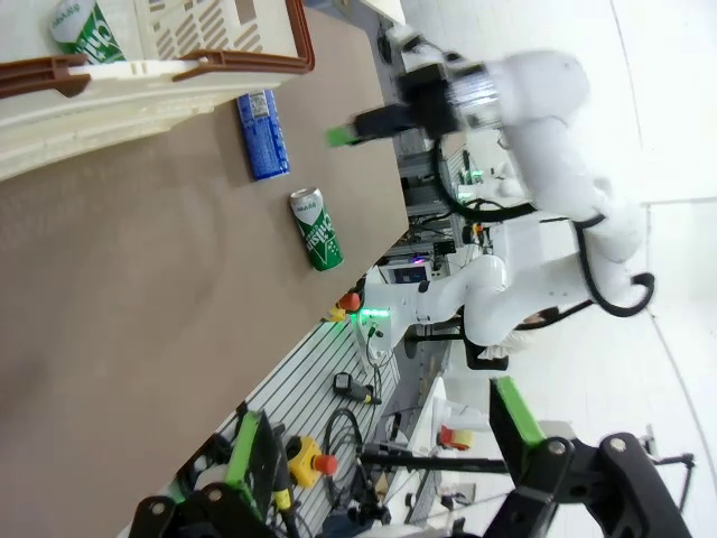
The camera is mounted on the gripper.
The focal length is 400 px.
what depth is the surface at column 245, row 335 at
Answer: 527 mm
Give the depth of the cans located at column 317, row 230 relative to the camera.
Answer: 640 mm
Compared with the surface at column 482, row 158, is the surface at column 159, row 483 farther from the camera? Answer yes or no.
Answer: No
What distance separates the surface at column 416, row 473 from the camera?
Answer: 1218 mm
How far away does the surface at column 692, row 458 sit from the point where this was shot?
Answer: 776 mm
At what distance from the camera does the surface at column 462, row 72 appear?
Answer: 407 mm
